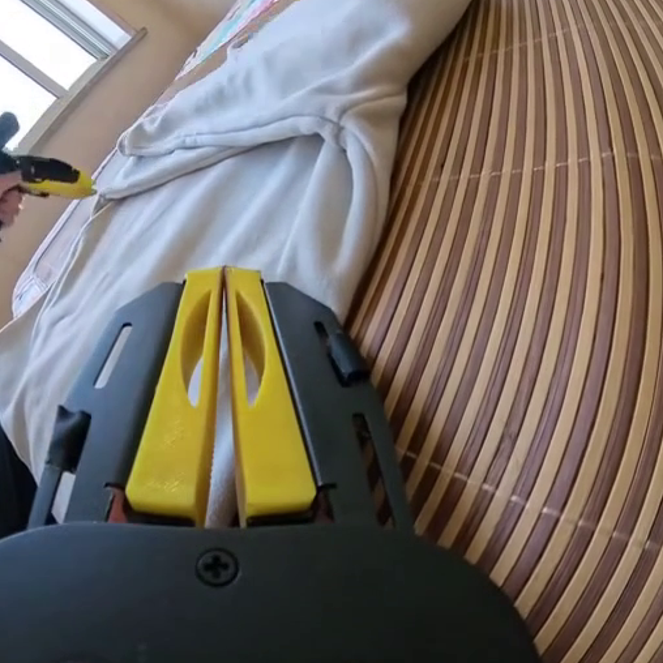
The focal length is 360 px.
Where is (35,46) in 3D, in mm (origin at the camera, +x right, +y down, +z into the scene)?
(-1543, -1618, 1153)

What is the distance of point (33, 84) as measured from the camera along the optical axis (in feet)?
3.975

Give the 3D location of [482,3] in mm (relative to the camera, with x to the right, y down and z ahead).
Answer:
(122, -206, 179)

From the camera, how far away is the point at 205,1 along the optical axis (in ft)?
4.601

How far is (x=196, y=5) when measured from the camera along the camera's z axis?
1.439 metres

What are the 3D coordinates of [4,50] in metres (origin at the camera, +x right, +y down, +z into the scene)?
(-1.648, -1.531, 1.012)

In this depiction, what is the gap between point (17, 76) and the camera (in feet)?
3.710

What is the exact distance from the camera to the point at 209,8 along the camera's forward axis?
1449mm

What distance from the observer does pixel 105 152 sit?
143.8cm

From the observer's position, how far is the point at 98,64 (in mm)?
1374

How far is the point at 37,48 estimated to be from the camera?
45.87 inches

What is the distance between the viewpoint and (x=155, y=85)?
5.052ft
